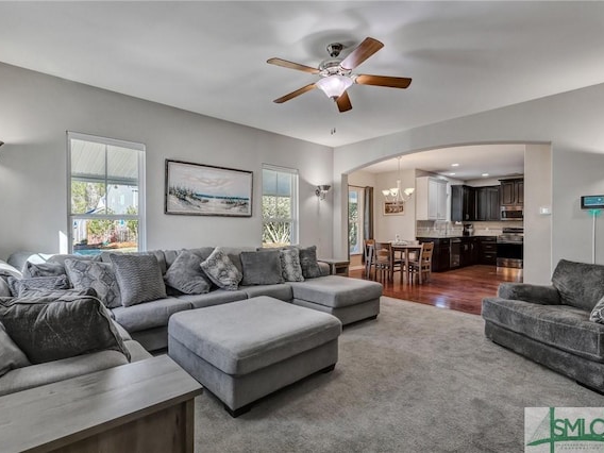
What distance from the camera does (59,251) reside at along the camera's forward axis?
3.23 m

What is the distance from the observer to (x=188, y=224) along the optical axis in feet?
13.8

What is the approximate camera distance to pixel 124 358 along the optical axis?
1.35 metres

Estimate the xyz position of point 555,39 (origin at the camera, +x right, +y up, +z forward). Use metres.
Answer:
(2.12, 1.56, 2.62)

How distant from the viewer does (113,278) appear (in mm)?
2874

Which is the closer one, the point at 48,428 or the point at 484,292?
the point at 48,428

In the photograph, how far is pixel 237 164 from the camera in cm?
475

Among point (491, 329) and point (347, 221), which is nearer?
point (491, 329)

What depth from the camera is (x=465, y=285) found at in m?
6.30

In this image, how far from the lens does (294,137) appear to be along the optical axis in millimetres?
5537

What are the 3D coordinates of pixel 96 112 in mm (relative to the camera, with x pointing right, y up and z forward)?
(-2376, 1318, 3454)

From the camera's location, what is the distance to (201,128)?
14.2 feet

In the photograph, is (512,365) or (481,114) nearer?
(512,365)

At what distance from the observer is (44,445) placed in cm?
79

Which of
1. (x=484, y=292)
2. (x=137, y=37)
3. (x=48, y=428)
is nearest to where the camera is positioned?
(x=48, y=428)

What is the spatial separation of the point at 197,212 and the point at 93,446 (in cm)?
360

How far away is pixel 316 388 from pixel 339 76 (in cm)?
255

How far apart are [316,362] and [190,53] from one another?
2.88 m

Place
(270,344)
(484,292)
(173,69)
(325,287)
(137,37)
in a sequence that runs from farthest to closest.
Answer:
1. (484,292)
2. (325,287)
3. (173,69)
4. (137,37)
5. (270,344)

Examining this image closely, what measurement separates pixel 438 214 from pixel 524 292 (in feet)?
19.6

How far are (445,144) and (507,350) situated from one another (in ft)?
9.54

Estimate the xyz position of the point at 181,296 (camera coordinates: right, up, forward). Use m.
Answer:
(-1.31, -0.76, 3.28)

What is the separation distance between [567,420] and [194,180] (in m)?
4.34
